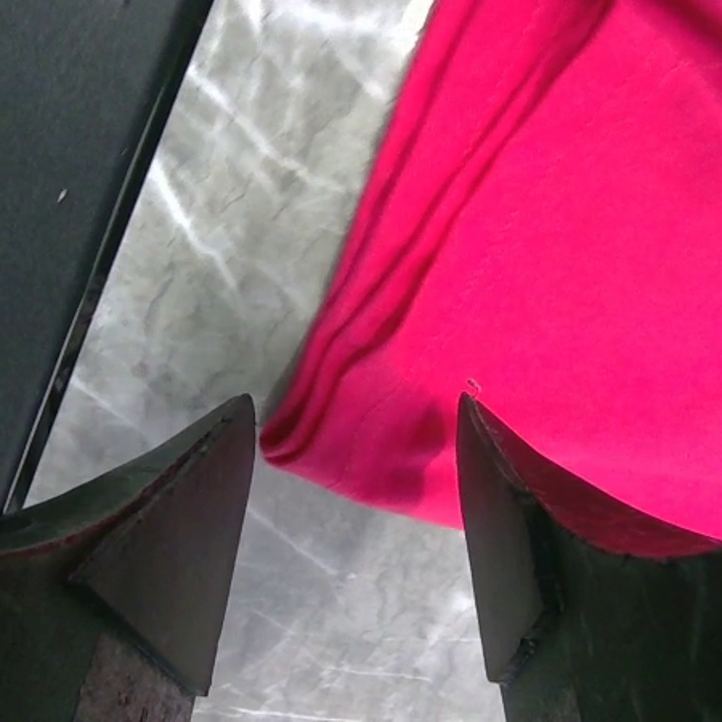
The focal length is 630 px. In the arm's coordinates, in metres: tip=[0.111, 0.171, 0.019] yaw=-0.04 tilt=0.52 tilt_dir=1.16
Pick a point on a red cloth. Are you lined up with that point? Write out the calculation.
Red cloth: at (613, 236)
Where the gripper would land: (348, 400)
Gap right in the picture ≈ 0.066 m
Gap up in the picture ≈ 0.038 m
Picture right, in the arm's axes = (cos(yaw), sin(yaw)) = (cos(-0.04), sin(-0.04)) = (0.999, -0.040)
Picture up, in the arm's axes = (-sin(yaw), cos(yaw)) = (0.040, 0.999)
Move = gap right * picture right + gap up * picture up = 0.066 * (0.999, -0.040) + 0.038 * (0.040, 0.999) = (0.067, 0.035) m
New position = tip + move = (0.111, 0.171) + (0.067, 0.035) = (0.178, 0.206) m
Length of the move = sqrt(0.067^2 + 0.035^2) = 0.076 m
Lined up (within 0.02 m)? 0.076 >= 0.02, so no
